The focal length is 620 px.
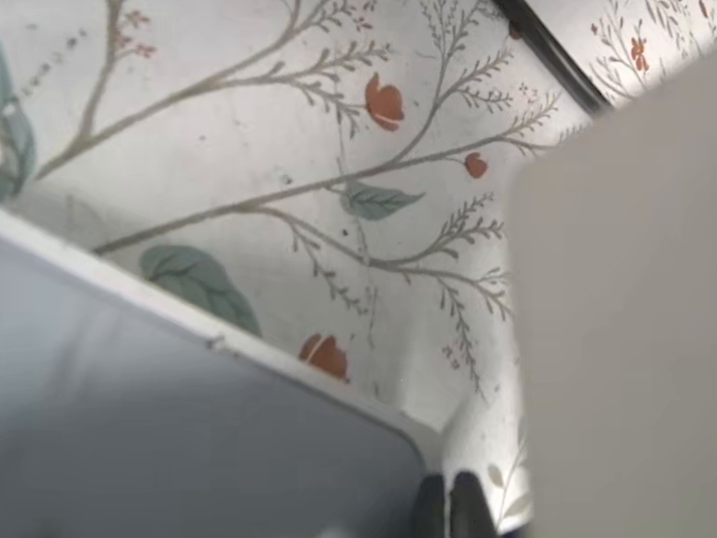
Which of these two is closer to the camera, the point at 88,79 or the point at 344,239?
the point at 88,79

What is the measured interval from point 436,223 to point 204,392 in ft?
0.22

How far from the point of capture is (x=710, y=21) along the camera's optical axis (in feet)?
0.87

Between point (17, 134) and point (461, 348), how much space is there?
3.74 inches

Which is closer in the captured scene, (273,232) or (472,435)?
(273,232)

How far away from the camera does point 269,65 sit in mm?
115

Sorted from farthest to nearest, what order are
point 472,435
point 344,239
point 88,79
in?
1. point 472,435
2. point 344,239
3. point 88,79

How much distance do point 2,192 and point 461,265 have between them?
3.60 inches

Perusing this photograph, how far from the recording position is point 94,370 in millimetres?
85

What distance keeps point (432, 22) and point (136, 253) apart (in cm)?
8.5

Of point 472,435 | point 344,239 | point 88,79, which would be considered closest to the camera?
point 88,79

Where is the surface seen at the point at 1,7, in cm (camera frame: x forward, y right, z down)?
(8.9, -4.9, -3.4)

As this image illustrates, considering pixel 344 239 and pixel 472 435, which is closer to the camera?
pixel 344 239

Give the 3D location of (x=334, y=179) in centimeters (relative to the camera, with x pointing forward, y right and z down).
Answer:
(12.4, -0.4, -1.7)

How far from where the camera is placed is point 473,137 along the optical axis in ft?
0.49

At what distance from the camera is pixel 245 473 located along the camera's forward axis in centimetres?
9.3

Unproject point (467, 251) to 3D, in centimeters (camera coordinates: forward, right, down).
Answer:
(14.7, 2.7, -0.4)

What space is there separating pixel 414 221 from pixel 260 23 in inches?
1.99

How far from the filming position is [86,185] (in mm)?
96

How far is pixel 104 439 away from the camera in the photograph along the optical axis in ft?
0.28

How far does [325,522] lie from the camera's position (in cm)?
9.8

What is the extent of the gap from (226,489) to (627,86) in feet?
0.60

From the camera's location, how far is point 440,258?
0.14 m
